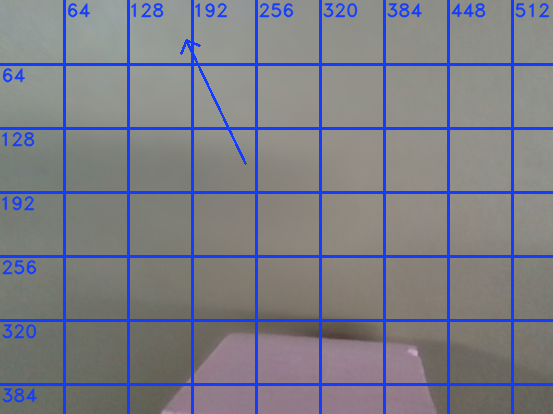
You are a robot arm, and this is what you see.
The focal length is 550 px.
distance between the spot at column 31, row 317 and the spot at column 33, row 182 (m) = 0.05
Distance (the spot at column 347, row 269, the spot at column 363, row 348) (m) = 0.04
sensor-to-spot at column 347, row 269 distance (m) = 0.20
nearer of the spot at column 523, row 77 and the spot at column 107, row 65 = spot at column 523, row 77
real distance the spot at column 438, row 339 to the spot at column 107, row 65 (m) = 0.15
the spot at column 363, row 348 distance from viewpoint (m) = 0.16
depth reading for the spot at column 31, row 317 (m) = 0.23
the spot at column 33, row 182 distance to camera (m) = 0.22
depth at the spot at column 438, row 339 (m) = 0.19
